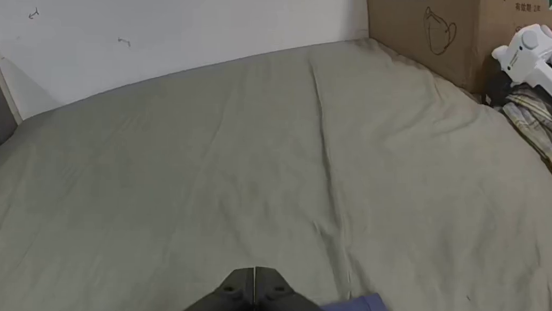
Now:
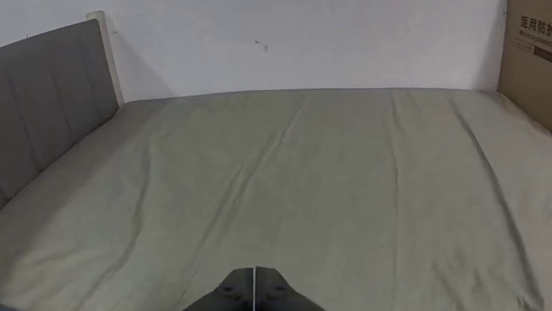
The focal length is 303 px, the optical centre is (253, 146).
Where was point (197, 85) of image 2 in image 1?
[78, 90]
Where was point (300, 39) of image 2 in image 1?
[157, 29]
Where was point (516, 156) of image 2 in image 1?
[361, 89]
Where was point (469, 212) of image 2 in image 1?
[279, 149]
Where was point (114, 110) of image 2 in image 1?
[12, 129]
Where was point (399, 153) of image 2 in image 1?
[229, 110]
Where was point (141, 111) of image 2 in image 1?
[33, 124]
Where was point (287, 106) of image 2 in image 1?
[148, 91]
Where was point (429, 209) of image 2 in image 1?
[237, 153]
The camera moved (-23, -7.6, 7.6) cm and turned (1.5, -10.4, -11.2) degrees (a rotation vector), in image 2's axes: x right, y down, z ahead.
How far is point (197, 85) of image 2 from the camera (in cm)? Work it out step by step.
Match in image 1: (78, 90)
Lens distortion: too large to triangulate
Depth by eye: about 110.7 cm
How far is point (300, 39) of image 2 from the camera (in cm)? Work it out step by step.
Match in image 1: (157, 29)
Lens distortion: too large to triangulate
Depth by eye: about 97.5 cm
